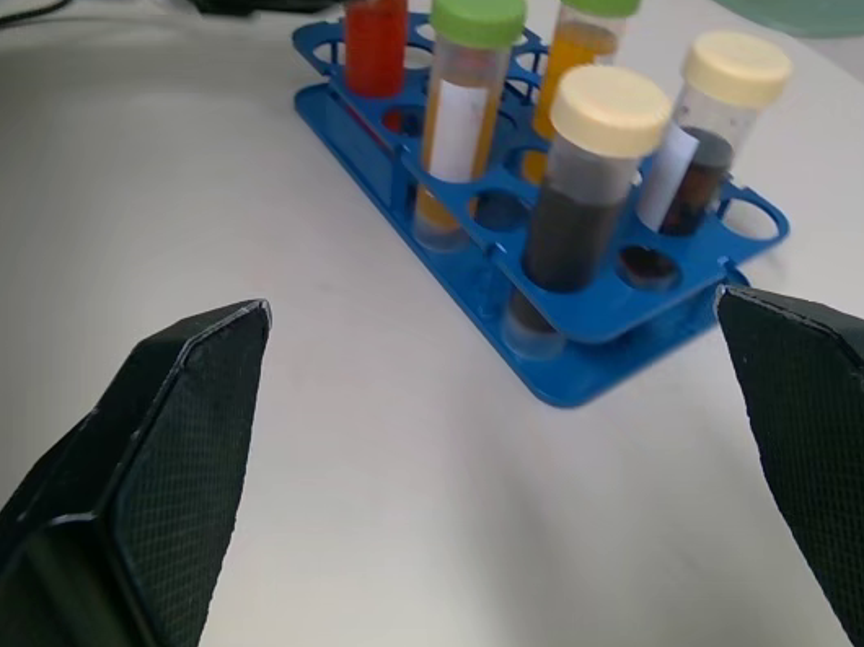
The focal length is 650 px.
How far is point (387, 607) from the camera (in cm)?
19.4
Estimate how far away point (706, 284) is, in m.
0.246
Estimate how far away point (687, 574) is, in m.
0.205
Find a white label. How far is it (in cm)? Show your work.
Location: (674, 160)
Edges: (643, 222), (686, 132)
Apparent size = sqrt((686 - 643)**2 + (222 - 132)**2) = 100 px
True size ~ 4.0 cm
Depth = focal length * true size / apparent size = 650 * 4.0 / 100 = 26.0 cm
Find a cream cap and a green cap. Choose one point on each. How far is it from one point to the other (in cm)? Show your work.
Cream cap: pixel (612, 111), depth ~ 18.4 cm
Green cap: pixel (478, 10), depth ~ 22.2 cm
Difference across the image ~ 5.7 cm
Depth difference = 22.2 - 18.4 = 3.8 cm
Total distance = sqrt(difference across the image**2 + depth difference**2) = sqrt(5.7**2 + 3.8**2) = 6.9 cm
